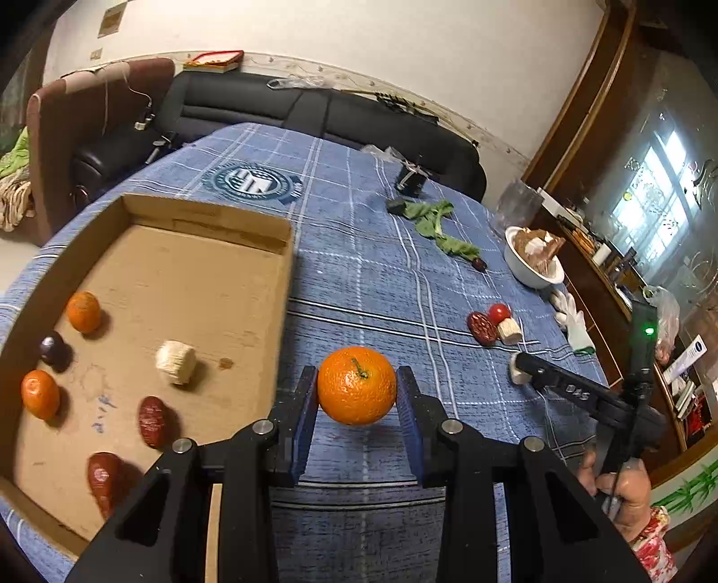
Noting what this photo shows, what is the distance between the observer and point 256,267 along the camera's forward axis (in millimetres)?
250

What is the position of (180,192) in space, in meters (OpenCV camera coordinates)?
(-0.234, -0.146, 0.290)

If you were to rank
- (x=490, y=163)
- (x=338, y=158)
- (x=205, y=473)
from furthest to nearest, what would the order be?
(x=490, y=163) → (x=338, y=158) → (x=205, y=473)

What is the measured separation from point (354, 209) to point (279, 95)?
1112mm

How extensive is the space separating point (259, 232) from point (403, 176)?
0.363m

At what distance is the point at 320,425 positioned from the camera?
17.5 centimetres

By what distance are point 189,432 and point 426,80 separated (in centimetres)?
169.4

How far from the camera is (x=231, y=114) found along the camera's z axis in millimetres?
1033

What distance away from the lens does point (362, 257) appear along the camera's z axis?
32.3 centimetres

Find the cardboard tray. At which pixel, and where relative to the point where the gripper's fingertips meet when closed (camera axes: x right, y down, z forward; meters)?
(211,215), offset (-0.145, -0.121, 0.108)

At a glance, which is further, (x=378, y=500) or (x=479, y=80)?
(x=479, y=80)

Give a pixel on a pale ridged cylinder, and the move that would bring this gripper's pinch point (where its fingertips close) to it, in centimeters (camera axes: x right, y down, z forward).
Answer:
(175,361), offset (-10.8, 0.1, 0.6)

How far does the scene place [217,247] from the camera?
0.249m

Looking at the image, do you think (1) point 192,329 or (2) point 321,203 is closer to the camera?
(1) point 192,329

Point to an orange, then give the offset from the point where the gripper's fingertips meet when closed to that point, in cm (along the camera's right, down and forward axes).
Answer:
[357,385], offset (0.0, -0.3, -2.6)

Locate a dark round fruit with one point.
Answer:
(52, 346)

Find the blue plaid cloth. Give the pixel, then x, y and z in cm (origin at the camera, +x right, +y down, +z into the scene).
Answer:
[367, 251], at (1.3, -6.2, 33.6)

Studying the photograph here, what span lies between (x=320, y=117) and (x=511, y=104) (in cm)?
112.2

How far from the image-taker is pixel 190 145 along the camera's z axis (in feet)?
1.269

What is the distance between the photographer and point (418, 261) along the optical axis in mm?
356

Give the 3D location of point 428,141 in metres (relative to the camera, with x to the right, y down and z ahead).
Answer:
(0.355, -0.800, 1.176)

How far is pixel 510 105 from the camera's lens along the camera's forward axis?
1126mm
